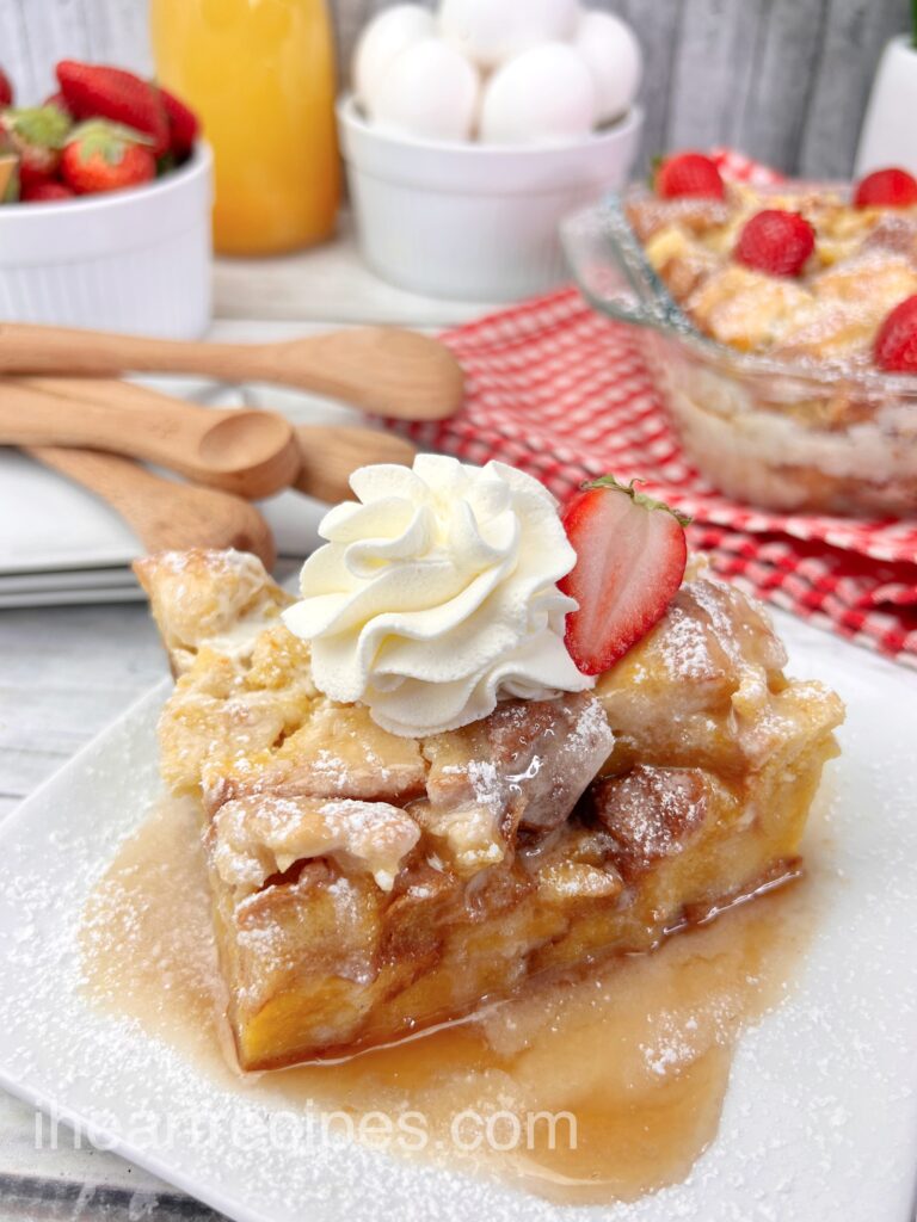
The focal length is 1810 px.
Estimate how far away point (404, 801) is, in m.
0.342
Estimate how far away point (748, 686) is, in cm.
36.4
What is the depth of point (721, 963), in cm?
36.0
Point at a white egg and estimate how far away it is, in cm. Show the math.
Pixel: (540, 98)
Edges: (480, 125), (591, 73)
Span in pixels = sqrt((591 - 480)^2 + (125 - 73)^2) = 123 px
Actual span: about 3.9 cm
Depth = focal length * actual span / span in pixels = 1810 * 3.9 / 123 = 57.4 cm
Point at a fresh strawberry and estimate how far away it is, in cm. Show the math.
Pixel: (620, 568)
Edges: (598, 673), (632, 482)
Span in pixels = sqrt((632 - 598)^2 + (673 - 482)^2) = 194 px
Actual span: about 3.9 cm
Depth = focal length * actual span / span in pixels = 1810 * 3.9 / 194 = 36.4 cm
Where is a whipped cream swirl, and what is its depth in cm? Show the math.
Pixel: (438, 594)
Edges: (313, 670), (560, 523)
Span in pixels = sqrt((560 - 313)^2 + (670 - 523)^2) = 287 px
Actual span: about 5.6 cm
Depth = focal length * actual span / span in pixels = 1810 * 5.6 / 287 = 35.3 cm
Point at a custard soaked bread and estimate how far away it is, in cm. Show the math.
Pixel: (469, 810)
Edges: (205, 834), (817, 776)
Span in pixels = sqrt((817 - 205)^2 + (834 - 776)^2) = 615 px
Actual span: about 11.9 cm
Depth = focal length * actual span / span in pixels = 1810 * 11.9 / 615 = 35.0 cm
